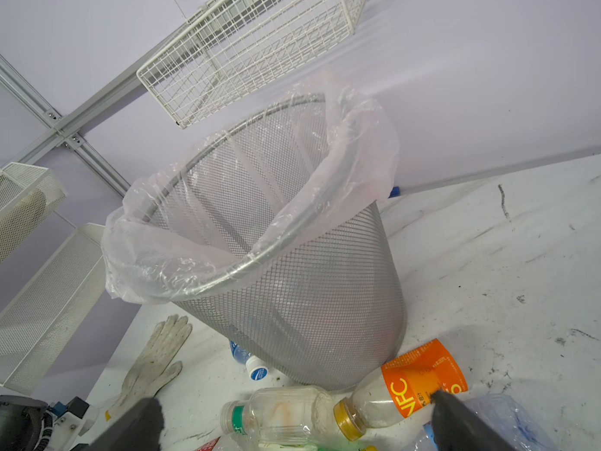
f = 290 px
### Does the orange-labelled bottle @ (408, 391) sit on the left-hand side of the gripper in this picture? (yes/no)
no

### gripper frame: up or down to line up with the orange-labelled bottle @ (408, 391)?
down

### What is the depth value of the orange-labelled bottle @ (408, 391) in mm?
approximately 304 millimetres

